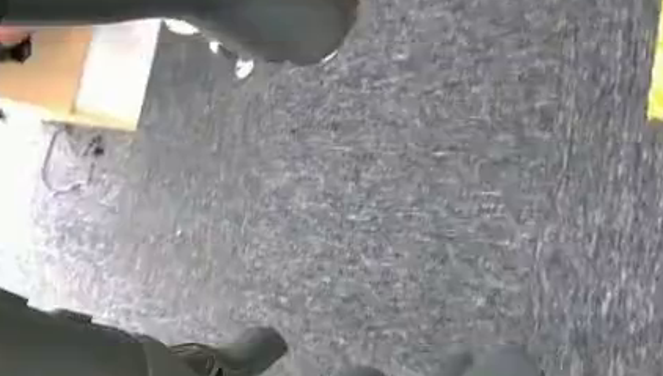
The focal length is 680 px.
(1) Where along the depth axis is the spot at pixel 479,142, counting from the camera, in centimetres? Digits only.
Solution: 72.5
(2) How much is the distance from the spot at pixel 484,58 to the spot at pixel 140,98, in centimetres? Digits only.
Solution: 83.6
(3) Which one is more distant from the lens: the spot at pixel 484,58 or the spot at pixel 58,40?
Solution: spot at pixel 58,40
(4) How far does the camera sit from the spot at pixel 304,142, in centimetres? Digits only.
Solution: 94.1
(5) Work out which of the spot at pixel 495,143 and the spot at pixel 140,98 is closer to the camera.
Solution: spot at pixel 495,143
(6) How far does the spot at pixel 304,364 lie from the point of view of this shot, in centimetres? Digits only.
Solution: 85.9
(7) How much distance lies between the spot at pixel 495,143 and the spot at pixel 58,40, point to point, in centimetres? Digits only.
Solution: 91.4
